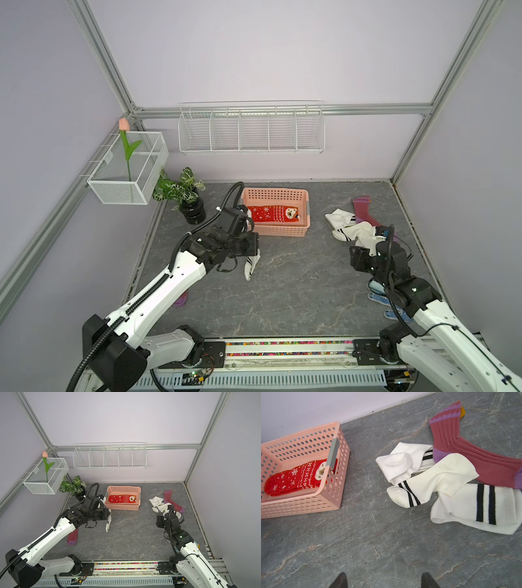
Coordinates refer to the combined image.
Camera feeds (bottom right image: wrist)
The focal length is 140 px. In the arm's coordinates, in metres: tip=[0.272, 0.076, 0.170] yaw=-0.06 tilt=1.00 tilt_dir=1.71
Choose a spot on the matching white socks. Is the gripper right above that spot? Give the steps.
Matching white socks: pixel (450, 491)
Spot straight below the gripper: (410, 584)
Gap right in the picture ≈ 0.089 m
Gap up in the picture ≈ 0.145 m
Picture right, in the arm's axes = (cos(yaw), sin(yaw)) = (cos(-0.06), sin(-0.06)) = (0.998, -0.060)
Picture up, in the arm's axes = (-sin(yaw), cos(yaw)) = (0.060, 0.998)
Move = gap right × picture right + gap up × picture up = 0.089 × (0.998, -0.060) + 0.145 × (0.060, 0.998) = (0.098, 0.139) m
Target = tip + move = (0.272, 0.076) + (0.098, 0.139) = (0.370, 0.215) m
Distance to move = √(0.098² + 0.139²) = 0.170 m
Lined up (within 0.02 m)? 0.170 ≥ 0.02, so no
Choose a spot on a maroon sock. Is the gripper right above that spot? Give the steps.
Maroon sock: pixel (482, 462)
Spot straight below the gripper: (410, 584)
Gap right in the picture ≈ 0.162 m
Gap up in the picture ≈ 0.201 m
Picture right, in the arm's axes = (cos(yaw), sin(yaw)) = (cos(-0.06), sin(-0.06)) = (0.998, -0.060)
Picture up, in the arm's axes = (-sin(yaw), cos(yaw)) = (0.060, 0.998)
Move = gap right × picture right + gap up × picture up = 0.162 × (0.998, -0.060) + 0.201 × (0.060, 0.998) = (0.174, 0.191) m
Target = tip + move = (0.272, 0.076) + (0.174, 0.191) = (0.446, 0.267) m
Distance to move = √(0.174² + 0.191²) = 0.258 m
Lined up (within 0.02 m)? 0.258 ≥ 0.02, so no
